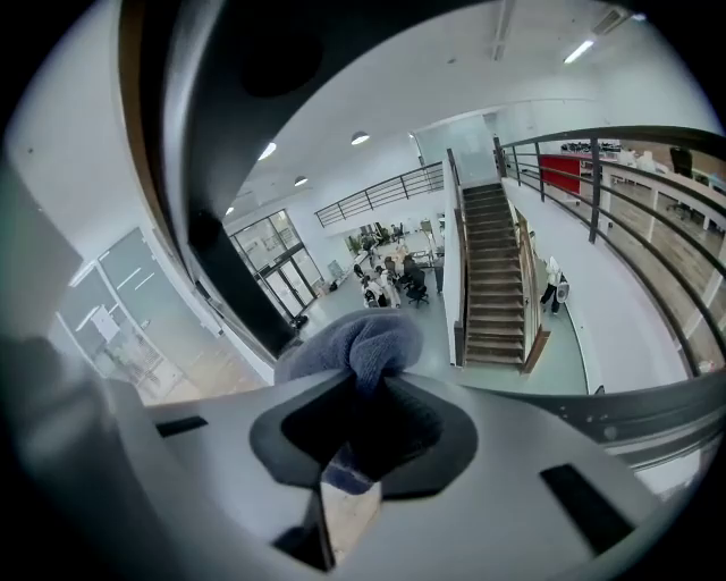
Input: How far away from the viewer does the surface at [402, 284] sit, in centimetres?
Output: Around 595.0 centimetres.
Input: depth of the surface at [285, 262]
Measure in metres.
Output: Maybe 7.311 metres.
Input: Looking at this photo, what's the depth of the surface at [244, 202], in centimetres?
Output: It's roughly 470.5 centimetres from the lens.
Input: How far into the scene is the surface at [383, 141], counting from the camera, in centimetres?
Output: 491.4 centimetres from the camera.
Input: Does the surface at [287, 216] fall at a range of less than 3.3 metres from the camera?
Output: nope
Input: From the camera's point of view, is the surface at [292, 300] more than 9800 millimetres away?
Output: nope
